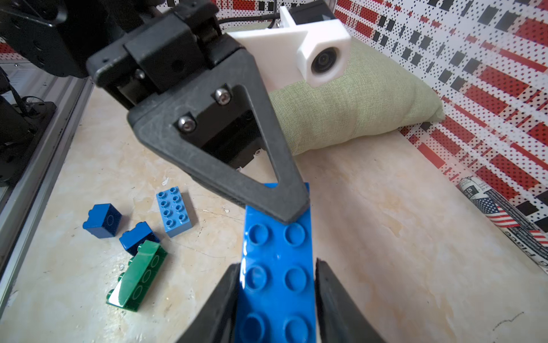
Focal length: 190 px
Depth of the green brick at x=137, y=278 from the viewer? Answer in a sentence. The camera is 21.3 centimetres from the green brick at x=137, y=278.
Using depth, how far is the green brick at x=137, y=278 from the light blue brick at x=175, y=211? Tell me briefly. Around 8.7 centimetres, point to point.
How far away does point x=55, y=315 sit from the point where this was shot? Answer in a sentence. The camera is 21.2 centimetres from point x=55, y=315.
